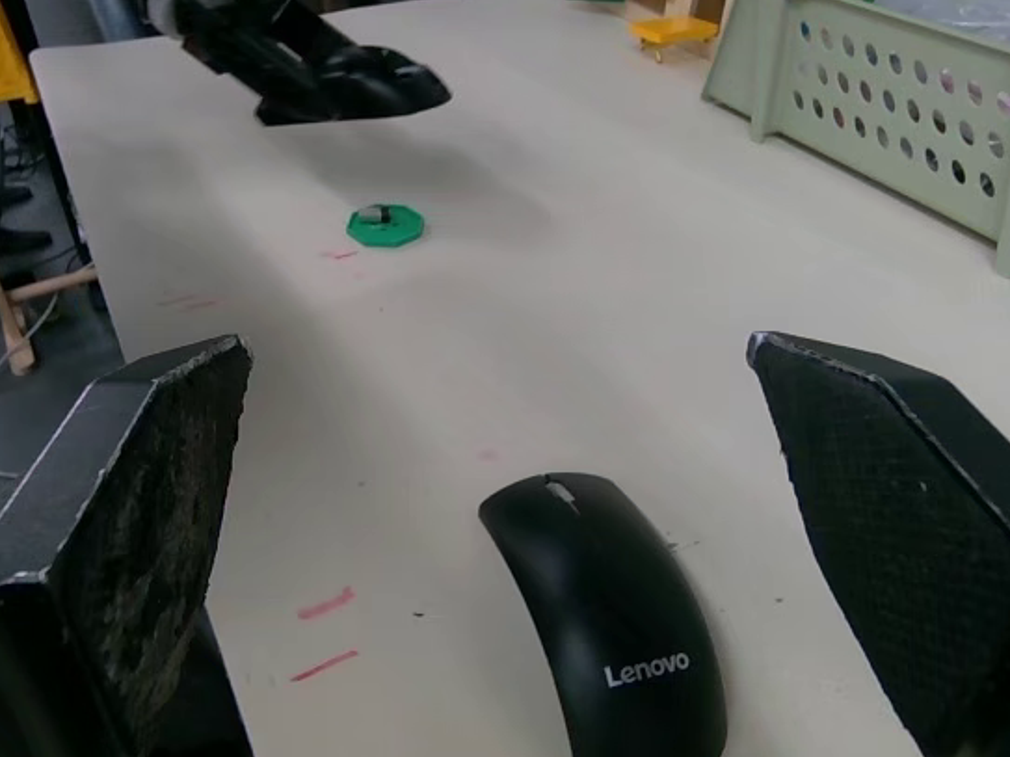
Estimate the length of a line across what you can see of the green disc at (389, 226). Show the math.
Real span: about 4.6 cm
Edges: (346, 226), (423, 226)
Apparent span = 423 - 346 = 77 px
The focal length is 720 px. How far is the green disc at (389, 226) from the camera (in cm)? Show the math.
Depth = focal length * real span / apparent span = 720 * 4.6 / 77 = 43.0 cm
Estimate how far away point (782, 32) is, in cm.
50.1
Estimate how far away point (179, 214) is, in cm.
46.5
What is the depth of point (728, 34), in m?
0.548
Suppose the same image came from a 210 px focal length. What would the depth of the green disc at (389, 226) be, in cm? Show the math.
Depth = focal length * real span / apparent span = 210 * 4.6 / 77 = 12.5 cm
